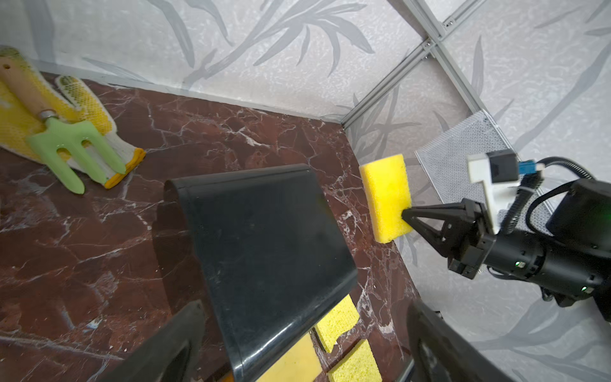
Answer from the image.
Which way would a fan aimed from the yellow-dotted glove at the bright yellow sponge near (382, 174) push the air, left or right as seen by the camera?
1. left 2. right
2.
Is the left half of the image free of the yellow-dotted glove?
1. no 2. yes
1.
